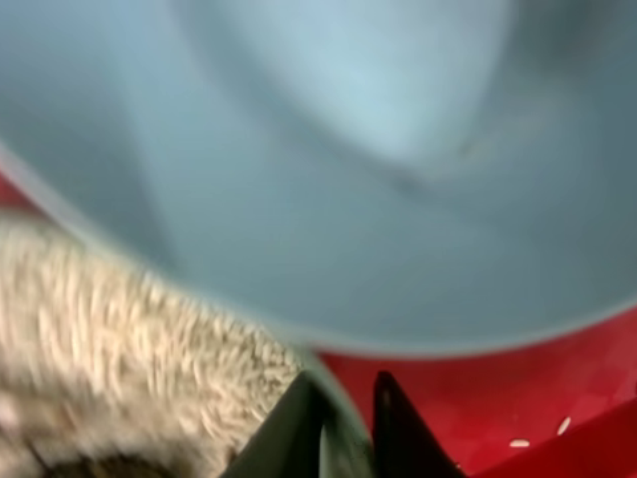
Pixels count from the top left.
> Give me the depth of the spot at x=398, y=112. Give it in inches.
The z-distance from the camera to the spot at x=398, y=112 is 3.7in.
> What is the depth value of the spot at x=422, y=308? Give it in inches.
Looking through the camera, the spot at x=422, y=308 is about 2.5in away.
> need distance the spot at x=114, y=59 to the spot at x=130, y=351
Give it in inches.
Taking depth into account, the spot at x=114, y=59 and the spot at x=130, y=351 are 2.7in apart.
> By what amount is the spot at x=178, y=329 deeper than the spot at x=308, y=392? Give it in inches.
The depth offset of the spot at x=178, y=329 relative to the spot at x=308, y=392 is 1.1in.
